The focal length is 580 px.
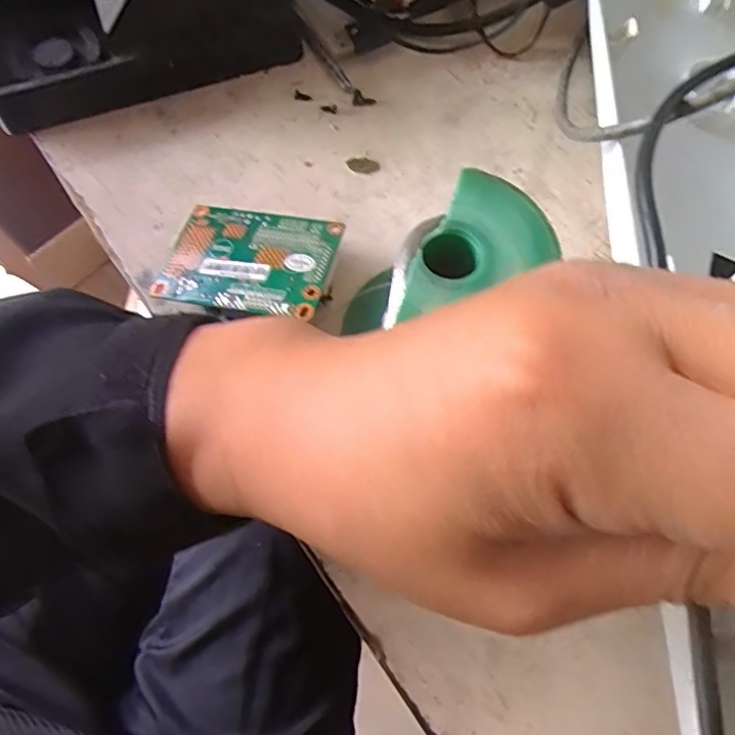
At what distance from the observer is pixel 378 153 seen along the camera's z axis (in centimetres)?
28.2

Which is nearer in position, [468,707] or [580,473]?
[580,473]

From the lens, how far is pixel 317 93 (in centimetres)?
29.2

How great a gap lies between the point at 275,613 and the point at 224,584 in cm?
3.8

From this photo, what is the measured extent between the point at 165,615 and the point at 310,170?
12.49 inches

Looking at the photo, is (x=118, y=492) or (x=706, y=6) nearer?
(x=118, y=492)

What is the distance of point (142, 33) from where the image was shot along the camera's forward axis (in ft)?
0.88

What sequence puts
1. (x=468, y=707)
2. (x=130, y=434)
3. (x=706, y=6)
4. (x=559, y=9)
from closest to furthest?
1. (x=130, y=434)
2. (x=468, y=707)
3. (x=706, y=6)
4. (x=559, y=9)

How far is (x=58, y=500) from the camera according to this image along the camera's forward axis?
0.14m

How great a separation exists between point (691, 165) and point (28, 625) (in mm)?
465

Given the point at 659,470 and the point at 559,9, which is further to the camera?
the point at 559,9

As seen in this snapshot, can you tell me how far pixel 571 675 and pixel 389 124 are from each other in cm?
25.0

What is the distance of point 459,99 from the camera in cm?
29.2

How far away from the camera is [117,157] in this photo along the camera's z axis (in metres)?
0.28

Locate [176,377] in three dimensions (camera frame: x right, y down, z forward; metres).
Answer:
(-0.047, 0.002, 0.143)

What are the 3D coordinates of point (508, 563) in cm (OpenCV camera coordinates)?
(2.4, 3.4, 10.1)

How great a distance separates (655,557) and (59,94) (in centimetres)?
30.3

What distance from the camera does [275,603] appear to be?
375mm

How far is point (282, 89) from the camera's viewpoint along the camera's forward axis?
11.42 inches

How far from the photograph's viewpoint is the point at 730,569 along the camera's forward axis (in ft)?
0.32

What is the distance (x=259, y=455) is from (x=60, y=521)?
6.1 centimetres

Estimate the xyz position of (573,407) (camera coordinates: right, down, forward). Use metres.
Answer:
(0.029, 0.006, 0.083)

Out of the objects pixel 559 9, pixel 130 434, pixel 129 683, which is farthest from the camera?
pixel 129 683
